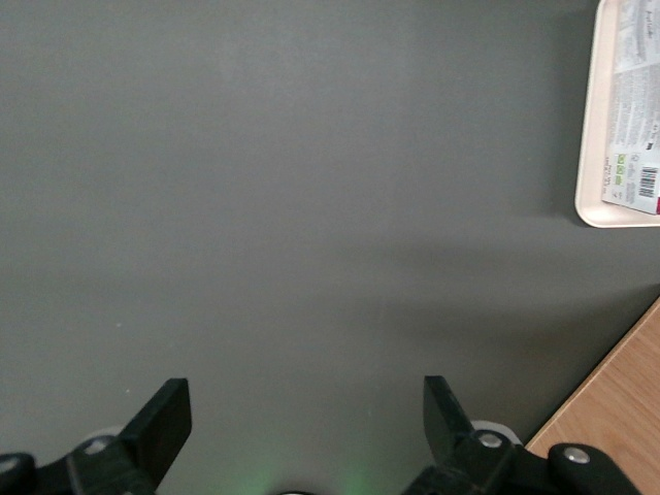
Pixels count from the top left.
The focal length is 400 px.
Can you tell how far the surface at (x=109, y=92) is from the camera? Answer in inches. Answer in a sentence.

The surface at (x=109, y=92) has a depth from the camera of 19.5 inches.

Could you estimate how far the surface at (x=628, y=106) is from the camera? Answer in inches. Answer in a sentence.

The estimated depth of the surface at (x=628, y=106) from the camera is 16.8 inches.

Which is closer to the camera if you compare the surface at (x=576, y=459) and the surface at (x=483, y=47)? Answer in a sentence.

Between the surface at (x=483, y=47) and the surface at (x=576, y=459), the nearer to the camera turns out to be the surface at (x=576, y=459).

What's the 3D distance the surface at (x=481, y=213) to the surface at (x=393, y=27)? Answer in inches. Answer in a sentence.

distance from the surface at (x=481, y=213) to the surface at (x=393, y=27) is roughly 9.4 inches

